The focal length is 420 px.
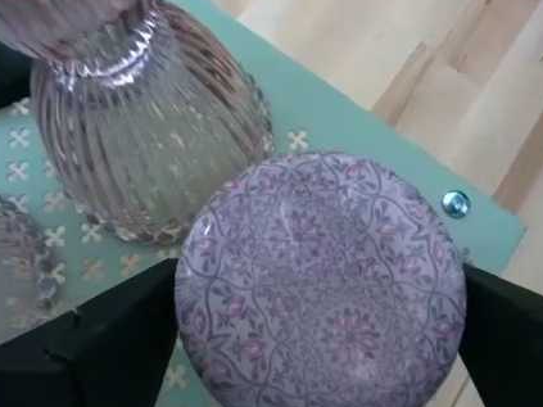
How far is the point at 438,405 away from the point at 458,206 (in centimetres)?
16.9

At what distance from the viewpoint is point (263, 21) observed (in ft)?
1.012

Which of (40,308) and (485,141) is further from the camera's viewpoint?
(485,141)

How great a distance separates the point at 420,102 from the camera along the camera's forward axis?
0.969 feet

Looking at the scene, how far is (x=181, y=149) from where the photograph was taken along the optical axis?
0.104 meters

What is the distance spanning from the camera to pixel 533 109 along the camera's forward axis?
29.6 cm

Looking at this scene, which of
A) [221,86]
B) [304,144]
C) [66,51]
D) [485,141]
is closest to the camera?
[66,51]

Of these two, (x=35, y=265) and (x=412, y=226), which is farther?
(x=35, y=265)

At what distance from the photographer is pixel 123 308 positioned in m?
0.075

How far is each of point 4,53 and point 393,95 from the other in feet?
0.788

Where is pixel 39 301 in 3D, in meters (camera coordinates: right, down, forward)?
(-0.067, 0.028, 0.120)

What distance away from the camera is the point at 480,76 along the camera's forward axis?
0.302 metres

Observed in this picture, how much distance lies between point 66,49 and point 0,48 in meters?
0.088

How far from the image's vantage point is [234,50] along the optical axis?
14.6 cm

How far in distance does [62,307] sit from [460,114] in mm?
277

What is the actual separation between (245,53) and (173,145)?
6.0cm

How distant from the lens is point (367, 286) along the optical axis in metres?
0.083

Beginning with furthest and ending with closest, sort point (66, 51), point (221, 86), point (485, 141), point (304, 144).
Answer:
1. point (485, 141)
2. point (304, 144)
3. point (221, 86)
4. point (66, 51)

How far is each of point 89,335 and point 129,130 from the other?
50mm

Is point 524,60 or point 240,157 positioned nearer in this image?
point 240,157

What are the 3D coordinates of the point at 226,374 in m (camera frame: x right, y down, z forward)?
(-0.009, 0.033, 0.080)

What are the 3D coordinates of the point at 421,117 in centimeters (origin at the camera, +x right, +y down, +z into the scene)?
(10.6, -6.1, 29.3)

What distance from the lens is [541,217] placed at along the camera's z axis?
0.909 feet
